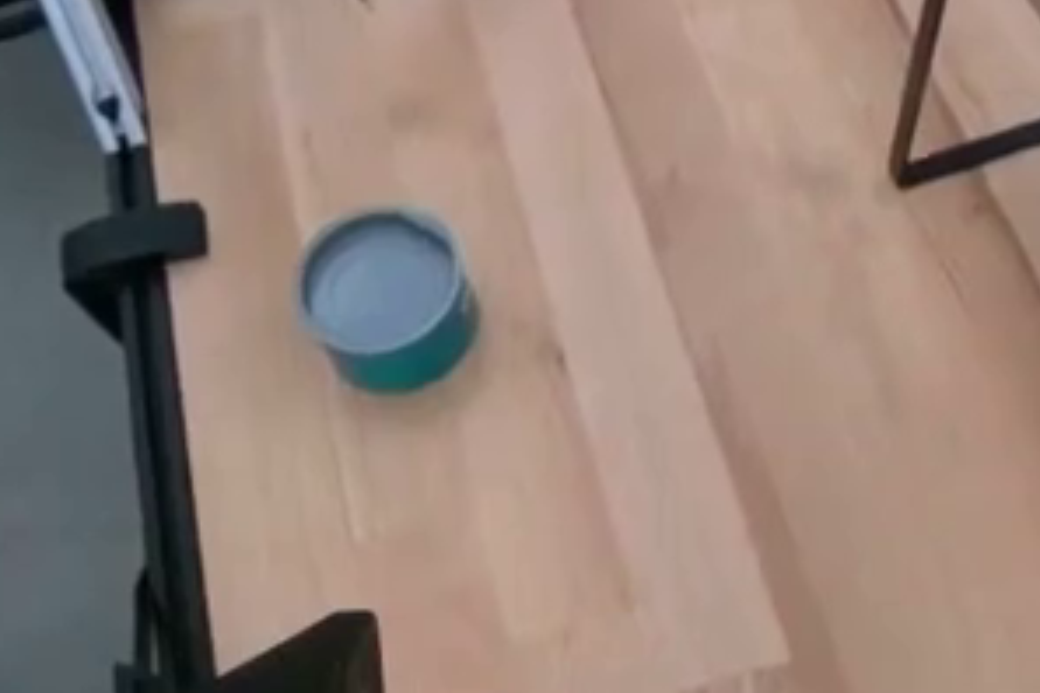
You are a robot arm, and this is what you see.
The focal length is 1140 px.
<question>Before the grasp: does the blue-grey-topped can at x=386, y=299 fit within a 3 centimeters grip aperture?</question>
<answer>no</answer>
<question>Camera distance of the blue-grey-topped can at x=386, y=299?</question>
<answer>43 centimeters</answer>
